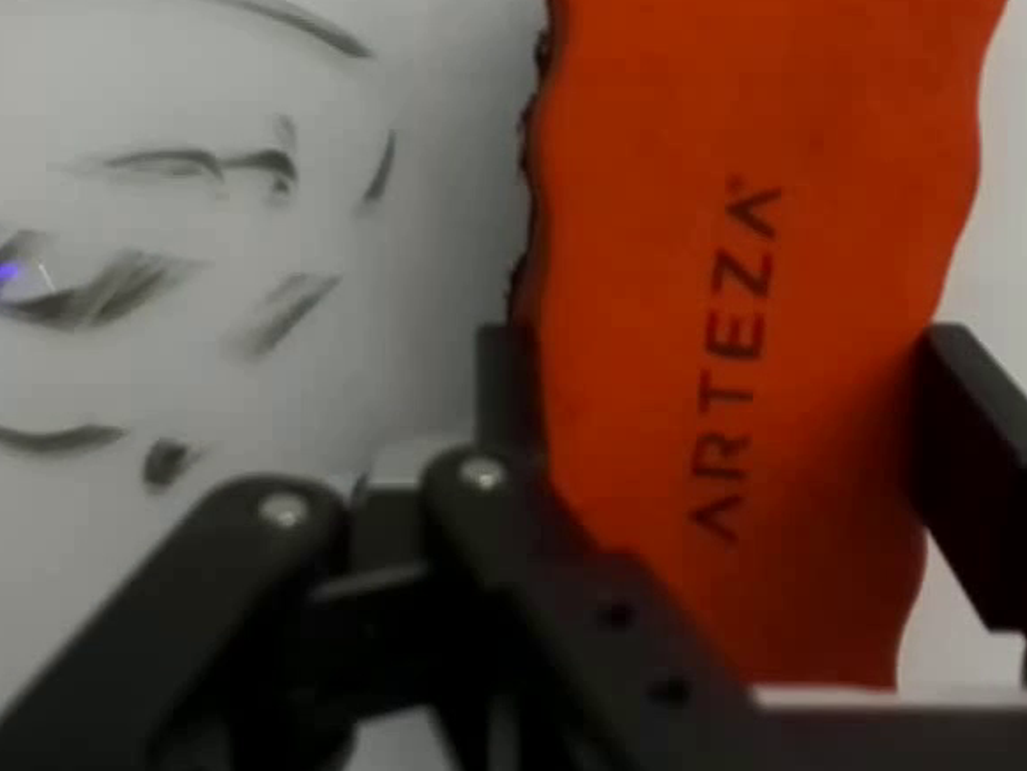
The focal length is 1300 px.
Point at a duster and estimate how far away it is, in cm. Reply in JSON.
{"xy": [760, 78], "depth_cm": 14.8}
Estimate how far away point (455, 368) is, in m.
0.211
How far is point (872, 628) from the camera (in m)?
0.161
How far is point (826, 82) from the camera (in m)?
0.148
